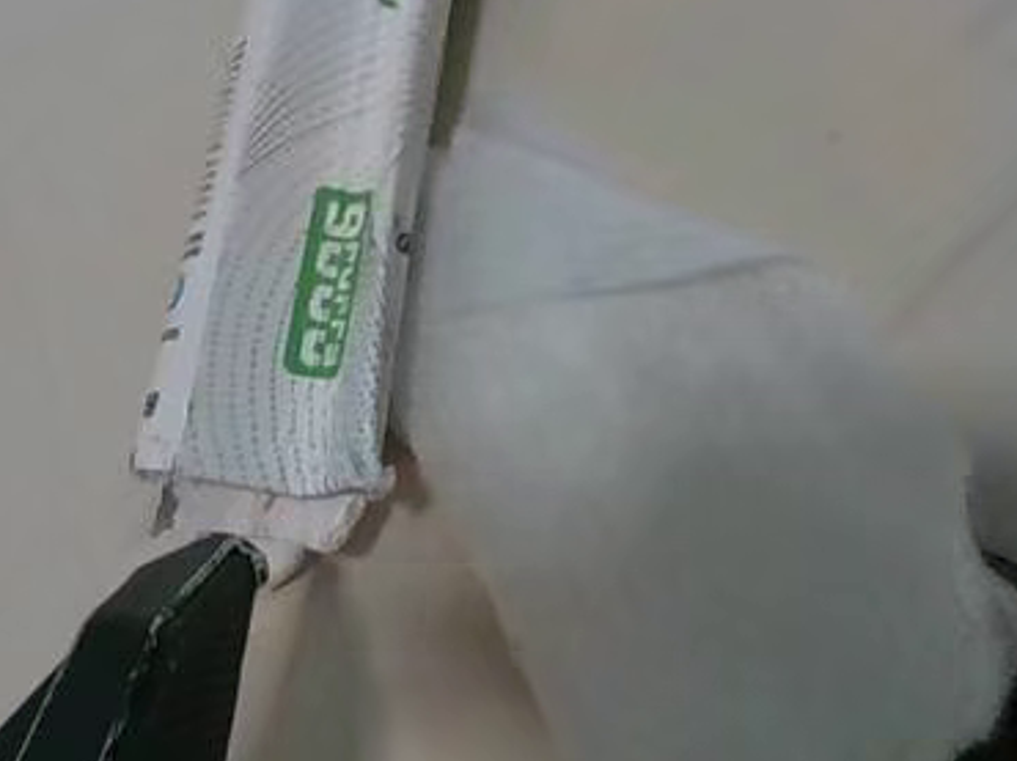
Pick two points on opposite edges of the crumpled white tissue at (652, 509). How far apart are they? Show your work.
Real size ~ 4.5 cm
Opposite edges: (486, 591), (910, 383)
Size in the image = sqrt((910 - 486)**2 + (591 - 383)**2) = 472 px
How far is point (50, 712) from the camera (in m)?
0.08
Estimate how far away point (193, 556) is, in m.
0.10
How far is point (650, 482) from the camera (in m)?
0.10
